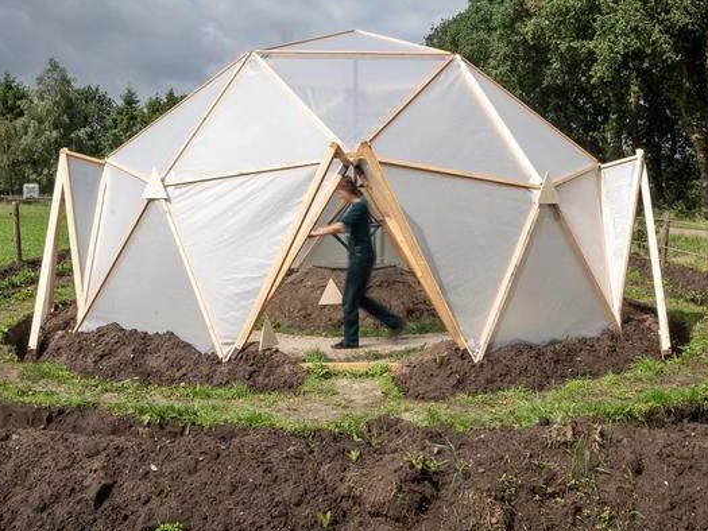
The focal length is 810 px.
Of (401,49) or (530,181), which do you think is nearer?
(530,181)

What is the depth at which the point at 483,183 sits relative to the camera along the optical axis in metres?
8.73

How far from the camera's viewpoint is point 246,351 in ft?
26.8

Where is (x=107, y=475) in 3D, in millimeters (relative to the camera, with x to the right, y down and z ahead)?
(-1430, 1218, 4761)

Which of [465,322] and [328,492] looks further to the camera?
[465,322]

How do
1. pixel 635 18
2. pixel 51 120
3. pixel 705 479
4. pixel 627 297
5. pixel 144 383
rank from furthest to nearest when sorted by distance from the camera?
1. pixel 51 120
2. pixel 635 18
3. pixel 627 297
4. pixel 144 383
5. pixel 705 479

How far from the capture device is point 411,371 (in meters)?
7.67

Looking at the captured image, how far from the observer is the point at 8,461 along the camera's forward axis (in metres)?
5.01

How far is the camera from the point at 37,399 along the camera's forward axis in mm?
7029

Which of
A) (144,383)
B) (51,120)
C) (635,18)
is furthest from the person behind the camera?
(51,120)

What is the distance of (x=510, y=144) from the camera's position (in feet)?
30.3

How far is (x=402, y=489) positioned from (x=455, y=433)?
930 mm

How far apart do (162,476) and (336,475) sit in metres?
1.01

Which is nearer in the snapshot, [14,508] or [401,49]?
[14,508]

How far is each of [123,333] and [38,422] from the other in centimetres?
205

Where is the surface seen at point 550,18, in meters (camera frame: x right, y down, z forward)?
(7.35, -9.22, 30.03)

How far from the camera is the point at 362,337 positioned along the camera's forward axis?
10.0m

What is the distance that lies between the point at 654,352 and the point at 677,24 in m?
19.3

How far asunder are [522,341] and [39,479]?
5.07 metres

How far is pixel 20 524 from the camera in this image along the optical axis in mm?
4489

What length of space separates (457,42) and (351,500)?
45.6 meters

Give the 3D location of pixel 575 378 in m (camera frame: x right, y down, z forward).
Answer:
(2.12, 1.08, 7.71)

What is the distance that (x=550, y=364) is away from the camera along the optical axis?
7797 millimetres
